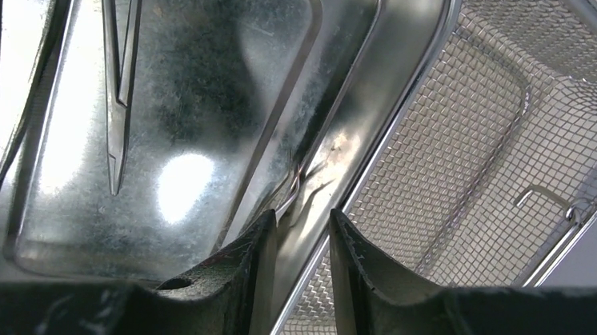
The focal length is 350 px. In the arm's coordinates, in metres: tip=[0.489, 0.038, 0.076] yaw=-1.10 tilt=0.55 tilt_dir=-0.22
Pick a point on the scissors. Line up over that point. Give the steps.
Scissors: pixel (120, 72)
Going straight down, the gripper lands at: (274, 170)
Error right in the image ≈ -0.062 m
Error up in the image ≈ 0.056 m
Image right, in the arm's axes = (cos(yaw), sin(yaw)) = (cos(-1.10), sin(-1.10)) = (0.454, -0.891)
Image up, in the arm's axes = (-sin(yaw), cos(yaw)) = (0.891, 0.454)
Move = error right × image right + error up × image up = -0.062 × (0.454, -0.891) + 0.056 × (0.891, 0.454) = (0.022, 0.081) m
New position = tip + move = (0.489, 0.038) + (0.022, 0.081) = (0.511, 0.119) m
Distance to move = √(0.022² + 0.081²) = 0.084 m
Lined up before the move (within 0.02 m)? 0.084 ≥ 0.02, so no
